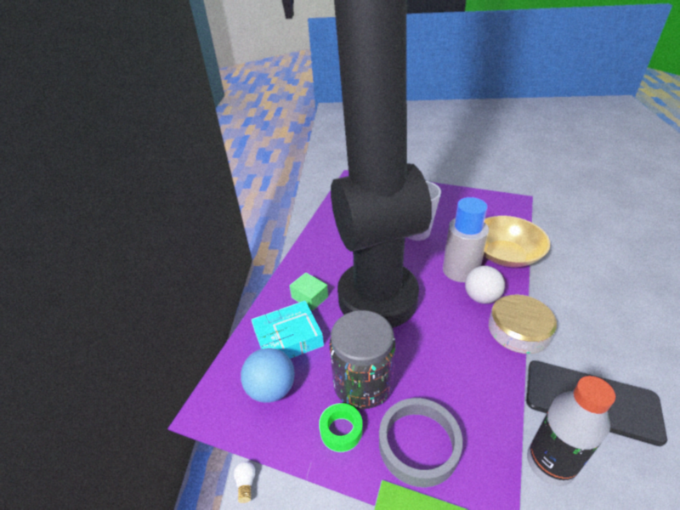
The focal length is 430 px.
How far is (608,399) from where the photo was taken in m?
0.375

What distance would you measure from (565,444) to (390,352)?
7.50 inches

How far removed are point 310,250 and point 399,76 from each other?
15.38 inches

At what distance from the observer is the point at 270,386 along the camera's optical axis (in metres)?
0.507

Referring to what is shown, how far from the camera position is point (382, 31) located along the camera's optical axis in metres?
0.411

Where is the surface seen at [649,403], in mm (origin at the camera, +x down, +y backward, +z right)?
(179, -515, 374)

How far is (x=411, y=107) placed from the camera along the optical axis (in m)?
1.240

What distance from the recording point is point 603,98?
4.022 ft

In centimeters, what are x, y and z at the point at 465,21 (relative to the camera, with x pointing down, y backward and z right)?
(-62.0, -113.3, 33.3)

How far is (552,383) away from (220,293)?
1082 millimetres

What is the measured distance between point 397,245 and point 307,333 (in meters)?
0.174

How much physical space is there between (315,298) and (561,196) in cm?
56.2

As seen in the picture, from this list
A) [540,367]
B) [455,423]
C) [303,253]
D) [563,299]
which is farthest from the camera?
[303,253]

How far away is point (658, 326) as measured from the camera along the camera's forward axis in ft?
2.001

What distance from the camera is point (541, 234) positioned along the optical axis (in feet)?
2.374

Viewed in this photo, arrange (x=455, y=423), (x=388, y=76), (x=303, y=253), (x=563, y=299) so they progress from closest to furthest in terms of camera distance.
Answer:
1. (x=388, y=76)
2. (x=455, y=423)
3. (x=563, y=299)
4. (x=303, y=253)

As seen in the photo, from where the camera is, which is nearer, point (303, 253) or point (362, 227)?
point (362, 227)

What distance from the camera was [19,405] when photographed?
0.598m

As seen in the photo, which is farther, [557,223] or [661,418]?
[557,223]

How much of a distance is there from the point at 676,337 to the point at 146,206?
98.2 cm

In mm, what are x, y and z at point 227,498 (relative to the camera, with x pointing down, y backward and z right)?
(265, -464, -123)

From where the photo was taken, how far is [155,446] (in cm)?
97.8

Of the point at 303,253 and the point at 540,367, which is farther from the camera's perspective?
the point at 303,253
